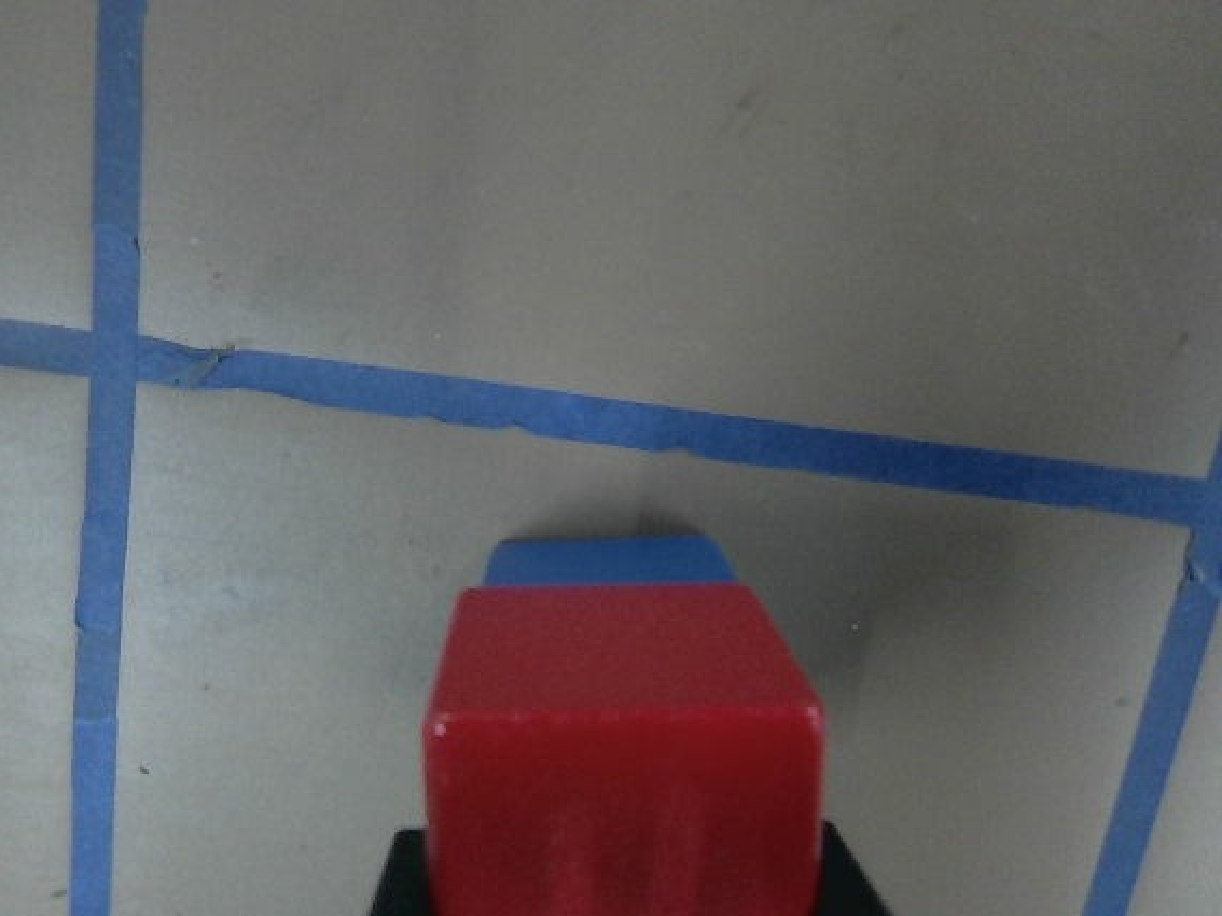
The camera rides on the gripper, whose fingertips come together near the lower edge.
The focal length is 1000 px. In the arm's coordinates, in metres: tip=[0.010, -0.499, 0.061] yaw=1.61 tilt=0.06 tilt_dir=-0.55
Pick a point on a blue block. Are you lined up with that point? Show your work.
Blue block: pixel (608, 561)
Spot straight below the gripper: (611, 880)
Offset right in the picture ≈ 0.002 m
Offset up in the picture ≈ 0.043 m
Picture right, in the arm's axes = (cos(yaw), sin(yaw)) = (cos(1.61), sin(1.61)) = (-0.039, 0.999)
Picture up, in the arm's axes = (-sin(yaw), cos(yaw)) = (-0.999, -0.039)
Move = offset right × picture right + offset up × picture up = 0.002 × (-0.039, 0.999) + 0.043 × (-0.999, -0.039) = (-0.043, 0.000) m
Target = tip + move = (0.010, -0.499) + (-0.043, 0.000) = (-0.033, -0.499) m
Distance to move = √((-0.043)² + 0.000²) = 0.043 m
Lined up (within 0.02 m)? 0.043 ≥ 0.02, so no
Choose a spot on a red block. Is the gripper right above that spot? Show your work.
Red block: pixel (619, 798)
Spot straight below the gripper: (611, 880)
Offset right in the picture ≈ 0.000 m
Offset up in the picture ≈ 0.027 m
Picture right, in the arm's axes = (cos(yaw), sin(yaw)) = (cos(1.61), sin(1.61)) = (-0.039, 0.999)
Picture up, in the arm's axes = (-sin(yaw), cos(yaw)) = (-0.999, -0.039)
Move = offset right × picture right + offset up × picture up = 0.000 × (-0.039, 0.999) + 0.027 × (-0.999, -0.039) = (-0.027, -0.001) m
Target = tip + move = (0.010, -0.499) + (-0.027, -0.001) = (-0.017, -0.500) m
Distance to move = √((-0.027)² + (-0.001)²) = 0.027 m
Lined up (within 0.02 m)? 0.027 ≥ 0.02, so no
